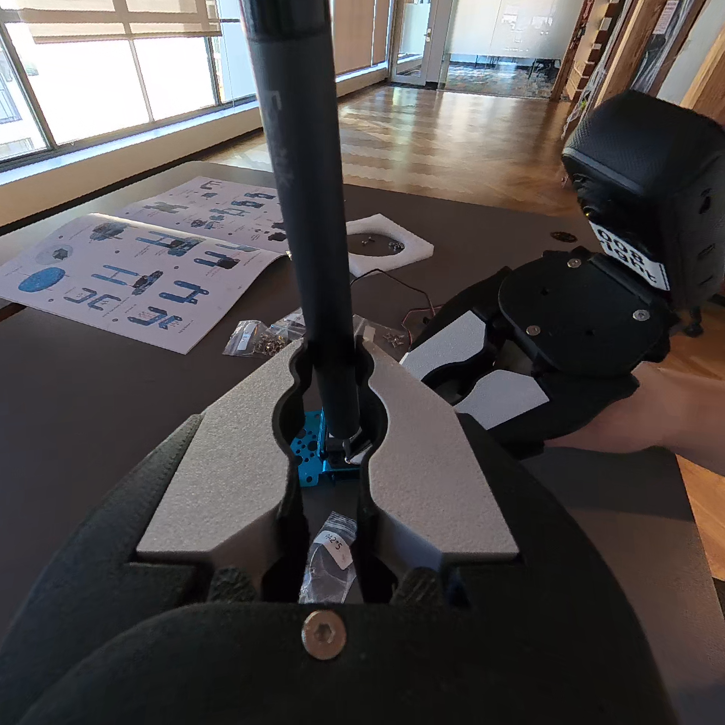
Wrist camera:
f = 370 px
Estimate the true distance between the dark screwdriver near (300, 172) and the spot at pixel (338, 529). Reply in plain English.
=> My estimate is 19.5 centimetres.
Between the open instruction booklet near (123, 277) and the grey counter near (37, 411), which is at greater depth? Reply in plain English.
=> It's the open instruction booklet.
So how far away from us is the dark screwdriver near (300, 172) in this picture? Reply in plain English.
=> Depth: 8.7 centimetres.
